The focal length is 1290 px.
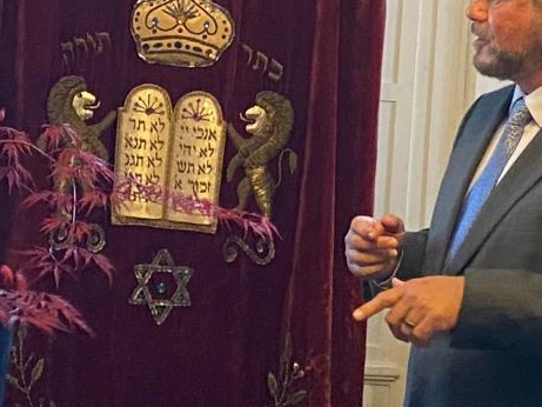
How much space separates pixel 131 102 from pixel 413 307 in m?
1.09

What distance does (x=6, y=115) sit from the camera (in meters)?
2.78

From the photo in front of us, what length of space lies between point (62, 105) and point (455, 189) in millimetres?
953

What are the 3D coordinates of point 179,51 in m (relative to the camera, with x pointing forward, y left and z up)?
(2.79, 0.20, 0.33)

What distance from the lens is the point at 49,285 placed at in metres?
2.81

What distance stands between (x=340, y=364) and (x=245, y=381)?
8.6 inches

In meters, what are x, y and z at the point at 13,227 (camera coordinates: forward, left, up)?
(2.78, 0.56, -0.05)

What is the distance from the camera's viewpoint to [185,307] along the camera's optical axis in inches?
111

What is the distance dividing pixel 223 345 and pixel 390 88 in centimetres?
86

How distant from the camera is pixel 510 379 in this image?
79.3 inches

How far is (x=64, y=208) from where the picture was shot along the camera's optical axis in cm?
201

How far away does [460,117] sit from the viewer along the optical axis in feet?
11.0

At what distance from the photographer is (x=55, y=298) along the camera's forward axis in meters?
2.02

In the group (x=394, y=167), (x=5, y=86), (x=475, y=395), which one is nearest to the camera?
(x=475, y=395)

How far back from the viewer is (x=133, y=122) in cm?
279

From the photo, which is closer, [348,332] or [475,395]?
[475,395]

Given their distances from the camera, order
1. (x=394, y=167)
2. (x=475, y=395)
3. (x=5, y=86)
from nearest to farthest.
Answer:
1. (x=475, y=395)
2. (x=5, y=86)
3. (x=394, y=167)

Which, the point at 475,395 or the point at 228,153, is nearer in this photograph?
the point at 475,395

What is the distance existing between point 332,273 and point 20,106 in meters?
0.78

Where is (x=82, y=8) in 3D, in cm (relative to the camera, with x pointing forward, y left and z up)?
(278, 41, 42)

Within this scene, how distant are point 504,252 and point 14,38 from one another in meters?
1.27

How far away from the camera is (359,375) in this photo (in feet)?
9.53
